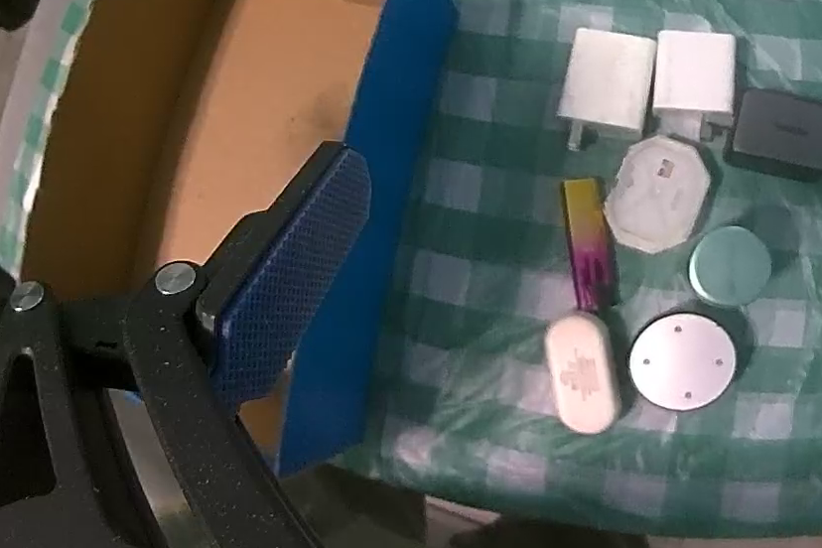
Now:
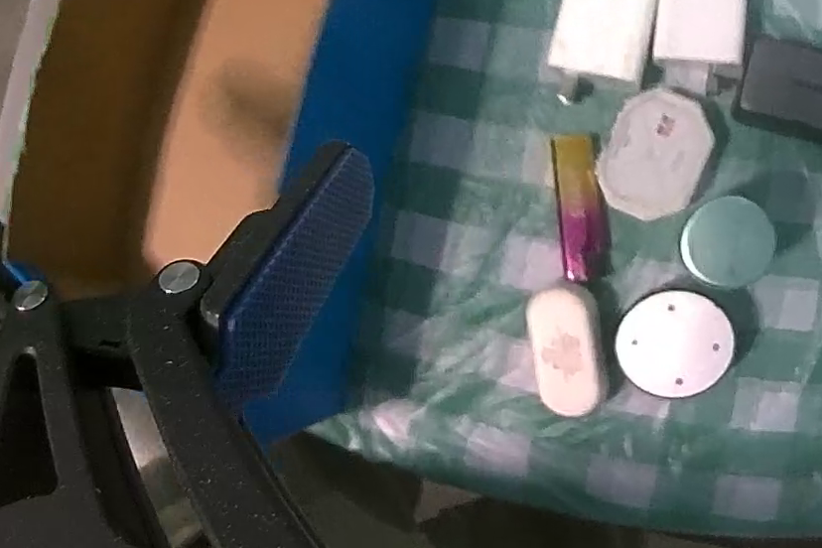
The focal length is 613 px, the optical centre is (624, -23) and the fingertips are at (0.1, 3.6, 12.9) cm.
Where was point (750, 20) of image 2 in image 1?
[738, 73]
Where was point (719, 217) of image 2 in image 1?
[720, 243]
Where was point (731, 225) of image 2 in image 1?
[730, 250]
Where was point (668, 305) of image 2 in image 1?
[675, 326]
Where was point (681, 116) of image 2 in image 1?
[679, 160]
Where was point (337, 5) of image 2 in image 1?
[371, 64]
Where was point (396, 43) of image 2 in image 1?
[413, 95]
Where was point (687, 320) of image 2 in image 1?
[693, 339]
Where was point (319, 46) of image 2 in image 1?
[356, 103]
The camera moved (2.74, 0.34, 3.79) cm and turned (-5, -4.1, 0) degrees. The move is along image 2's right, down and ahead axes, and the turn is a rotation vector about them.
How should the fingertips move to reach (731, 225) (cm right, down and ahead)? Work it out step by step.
Same point in image 1: (730, 250)
Lens distortion: too large to triangulate
Depth by eye ≈ 24.9 cm
Right of the camera ≈ 4.7 cm
Down from the camera ≈ 10.8 cm
From the fingertips = (right, down, depth) - fingertips = (4.7, 10.8, 24.9) - (0.1, 3.6, 12.9) = (4.6, 7.2, 12.0) cm
Is that point where the fingertips would close? no
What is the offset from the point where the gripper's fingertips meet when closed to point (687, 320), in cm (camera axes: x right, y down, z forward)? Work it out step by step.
Same point in image 1: (693, 339)
Lens distortion: too large to triangulate
Depth by eye ≈ 26.1 cm
Right of the camera ≈ 3.0 cm
Down from the camera ≈ 16.5 cm
From the fingertips = (right, down, depth) - fingertips = (3.0, 16.5, 26.1) - (0.1, 3.6, 12.9) = (2.9, 12.9, 13.2) cm
Is that point where the fingertips would close? no
